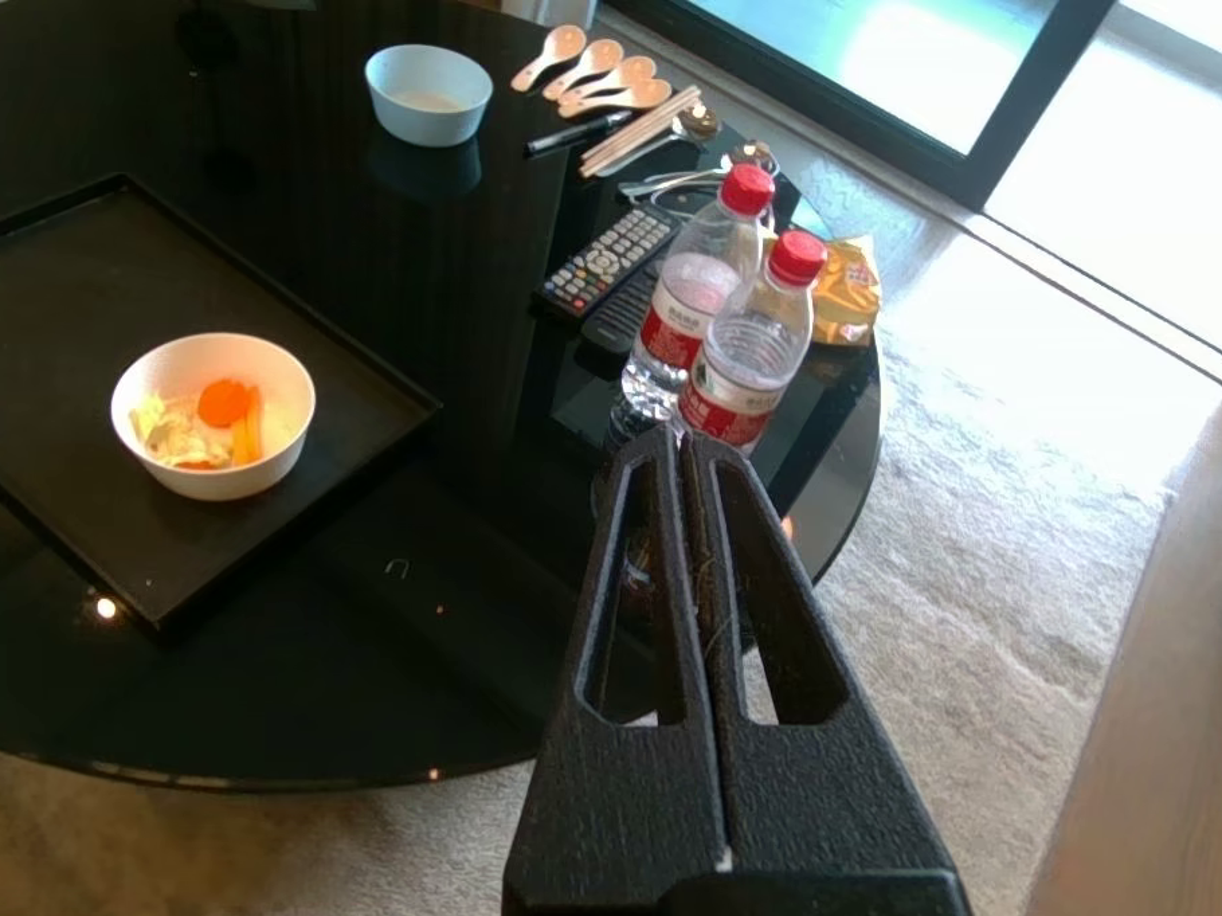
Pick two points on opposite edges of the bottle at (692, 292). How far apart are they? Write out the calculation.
Real span ≈ 19.8 cm
Edges: (628, 401), (765, 171)
Span in pixels = √((765 - 628)² + (401 - 171)²) = 268 px
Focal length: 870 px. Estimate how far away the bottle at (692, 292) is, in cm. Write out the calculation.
Depth = focal length × real span / span in pixels = 870 × 19.8 / 268 = 64.3 cm
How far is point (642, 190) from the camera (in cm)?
88.2
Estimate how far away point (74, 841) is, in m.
0.810
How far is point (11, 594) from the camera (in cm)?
49.8
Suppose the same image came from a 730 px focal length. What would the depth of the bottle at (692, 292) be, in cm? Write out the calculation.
Depth = focal length × real span / span in pixels = 730 × 19.8 / 268 = 53.9 cm
